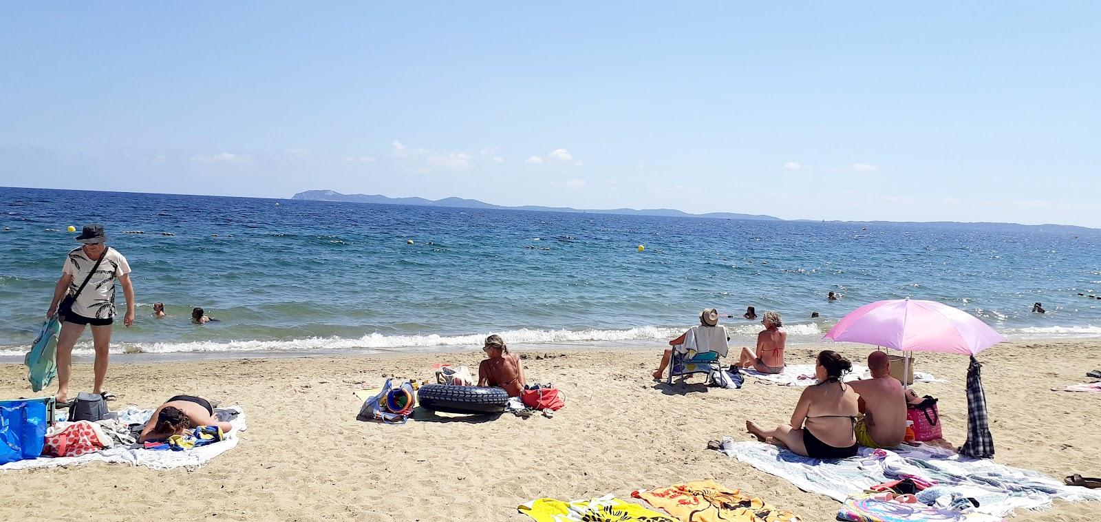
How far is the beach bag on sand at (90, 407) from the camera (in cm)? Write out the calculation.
Endpoints: (69, 407), (107, 407)
True size: about 35.0 cm
Apparent size = 107 - 69 = 38 px
Focal length: about 640 px
Distance from the camera = focal length * true size / apparent size = 640 * 35.0 / 38 = 589.5 cm
